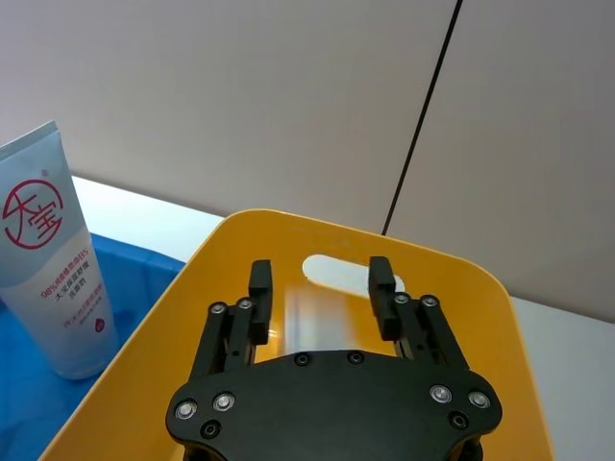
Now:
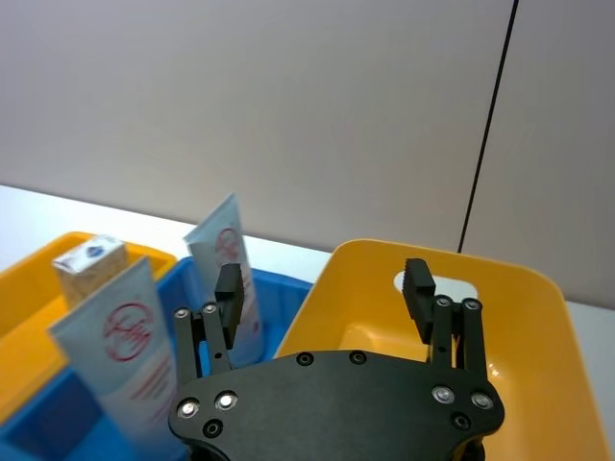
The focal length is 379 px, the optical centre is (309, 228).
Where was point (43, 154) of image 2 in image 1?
out of view
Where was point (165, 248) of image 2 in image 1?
hidden
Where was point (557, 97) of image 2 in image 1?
[532, 30]
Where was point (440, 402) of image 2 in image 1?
on the gripper
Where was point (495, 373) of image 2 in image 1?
hidden
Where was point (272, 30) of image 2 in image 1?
out of view
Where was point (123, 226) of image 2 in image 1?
out of view
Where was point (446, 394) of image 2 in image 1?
on the gripper
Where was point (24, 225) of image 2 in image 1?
out of view
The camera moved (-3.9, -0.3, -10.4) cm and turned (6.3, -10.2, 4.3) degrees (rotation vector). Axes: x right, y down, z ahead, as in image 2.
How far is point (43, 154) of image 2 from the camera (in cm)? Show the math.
In image 1: out of view, so can't triangulate
Estimated depth ≈ 65.8 cm
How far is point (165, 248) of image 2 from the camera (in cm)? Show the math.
In image 1: hidden, so can't triangulate
Estimated depth ≈ 58.3 cm
